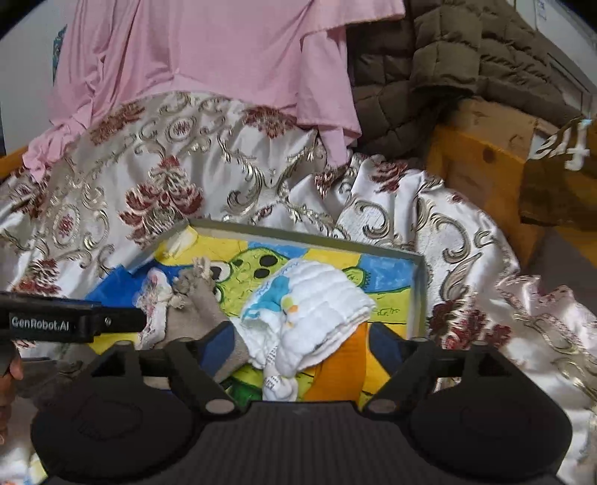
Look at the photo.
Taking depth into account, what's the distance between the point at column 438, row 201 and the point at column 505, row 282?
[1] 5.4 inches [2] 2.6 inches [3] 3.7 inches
[1] 5.4 inches
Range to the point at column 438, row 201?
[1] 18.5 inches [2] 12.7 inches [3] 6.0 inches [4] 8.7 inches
[2] 12.7 inches
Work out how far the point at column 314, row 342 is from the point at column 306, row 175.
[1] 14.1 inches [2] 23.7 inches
[1] 14.1 inches
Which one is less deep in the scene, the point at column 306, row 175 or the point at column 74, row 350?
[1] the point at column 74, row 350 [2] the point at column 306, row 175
[1] the point at column 74, row 350
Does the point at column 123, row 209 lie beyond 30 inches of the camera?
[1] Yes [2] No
[2] No
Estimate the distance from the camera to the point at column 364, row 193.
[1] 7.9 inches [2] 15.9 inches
[2] 15.9 inches
